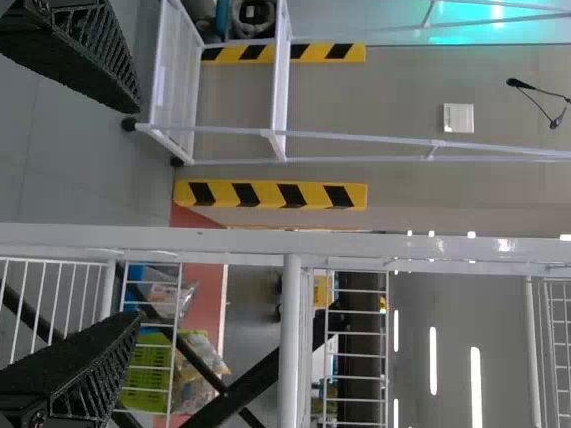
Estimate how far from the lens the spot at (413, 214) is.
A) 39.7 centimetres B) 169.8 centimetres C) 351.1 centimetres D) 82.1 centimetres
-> B
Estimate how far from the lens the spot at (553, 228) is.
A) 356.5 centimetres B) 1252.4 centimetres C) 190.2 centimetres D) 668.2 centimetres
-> C
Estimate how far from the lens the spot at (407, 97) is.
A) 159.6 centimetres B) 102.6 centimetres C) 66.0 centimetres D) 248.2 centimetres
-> A
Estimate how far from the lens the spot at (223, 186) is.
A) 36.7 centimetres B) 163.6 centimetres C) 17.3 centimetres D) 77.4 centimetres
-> B
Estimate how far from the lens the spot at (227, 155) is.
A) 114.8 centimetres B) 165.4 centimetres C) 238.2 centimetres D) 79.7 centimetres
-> B
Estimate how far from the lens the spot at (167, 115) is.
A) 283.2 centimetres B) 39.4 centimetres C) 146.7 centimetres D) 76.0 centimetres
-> C
